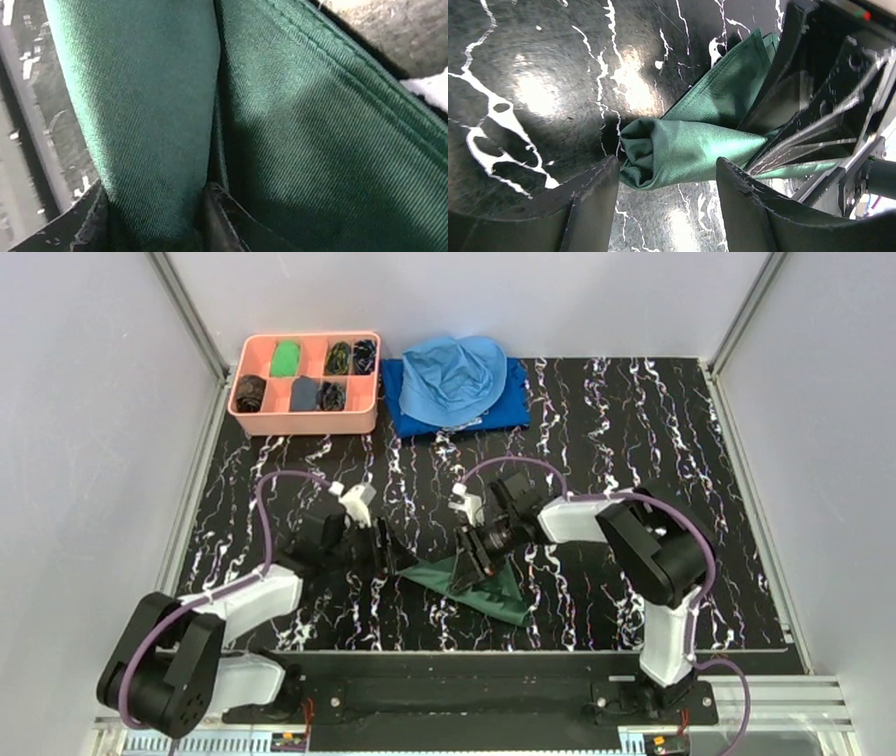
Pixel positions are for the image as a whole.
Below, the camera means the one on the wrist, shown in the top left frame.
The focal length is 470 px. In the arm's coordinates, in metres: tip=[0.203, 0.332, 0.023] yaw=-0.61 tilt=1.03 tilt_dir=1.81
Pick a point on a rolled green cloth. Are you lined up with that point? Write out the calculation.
Rolled green cloth: pixel (137, 74)
Where the gripper would land if lowered vertically: (197, 176)
Error right in the image ~ 0.011 m (measured in the arm's xy plane; from this camera angle, the point appears left of the landing spot)
Error up in the image ~ 0.039 m
Image right, in the arm's axes = (cos(yaw), sin(yaw)) = (cos(-0.61), sin(-0.61)) = (0.820, -0.573)
Image up, in the arm's axes = (-sin(yaw), cos(yaw)) = (0.573, 0.820)
Move = error right * image right + error up * image up = 0.011 * (0.820, -0.573) + 0.039 * (0.573, 0.820) = (0.031, 0.026) m
New position = tip + move = (0.203, 0.332) + (0.031, 0.026) = (0.234, 0.358) m
Distance to move = sqrt(0.031**2 + 0.026**2) = 0.040 m
Lined up (within 0.02 m)? 0.040 >= 0.02, so no
